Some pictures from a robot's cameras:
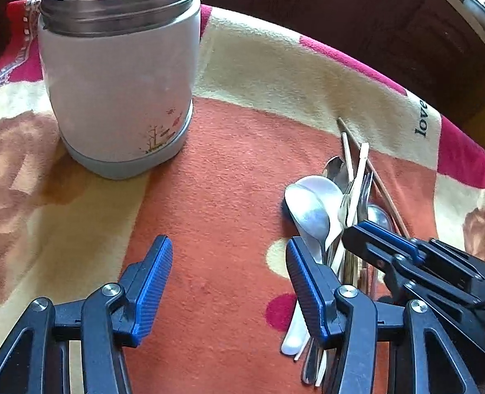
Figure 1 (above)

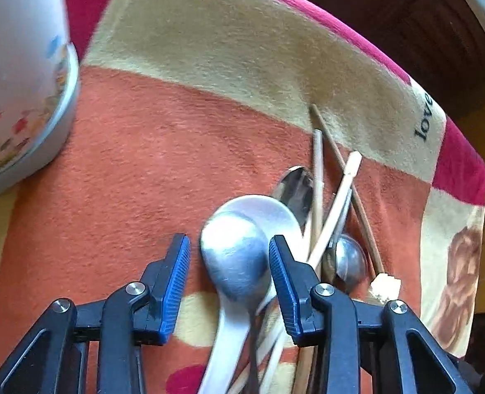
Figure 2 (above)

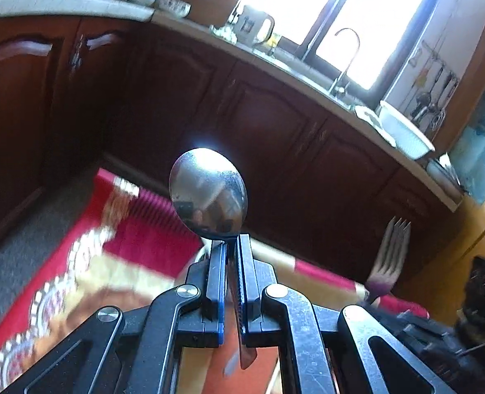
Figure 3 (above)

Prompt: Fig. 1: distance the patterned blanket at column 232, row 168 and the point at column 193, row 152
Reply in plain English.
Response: Measured point to point, the patterned blanket at column 232, row 168 and the point at column 193, row 152 are 3.3 cm apart.

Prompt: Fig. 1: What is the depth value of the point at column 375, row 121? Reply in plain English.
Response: The point at column 375, row 121 lies at roughly 25.6 cm from the camera.

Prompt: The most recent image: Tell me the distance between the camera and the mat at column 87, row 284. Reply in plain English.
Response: The camera sees the mat at column 87, row 284 at a depth of 28.3 cm.

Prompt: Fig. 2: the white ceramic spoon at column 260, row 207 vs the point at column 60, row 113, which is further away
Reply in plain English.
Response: Between the point at column 60, row 113 and the white ceramic spoon at column 260, row 207, the one that lies farther from the camera is the white ceramic spoon at column 260, row 207.

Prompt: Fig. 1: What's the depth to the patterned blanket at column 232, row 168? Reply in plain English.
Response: The z-distance from the camera to the patterned blanket at column 232, row 168 is 20.0 cm.

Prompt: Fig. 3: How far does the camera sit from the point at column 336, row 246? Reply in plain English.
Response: The point at column 336, row 246 appears at a camera distance of 123.2 cm.

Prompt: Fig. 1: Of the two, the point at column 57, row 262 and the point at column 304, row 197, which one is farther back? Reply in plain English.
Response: Between the point at column 57, row 262 and the point at column 304, row 197, the more distant from the lens is the point at column 304, row 197.

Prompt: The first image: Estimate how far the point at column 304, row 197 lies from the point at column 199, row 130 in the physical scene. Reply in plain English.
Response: A straight line from the point at column 199, row 130 to the point at column 304, row 197 would be 10.3 cm long.

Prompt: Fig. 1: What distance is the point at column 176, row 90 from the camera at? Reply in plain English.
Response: From the lens, the point at column 176, row 90 is about 12.9 cm away.

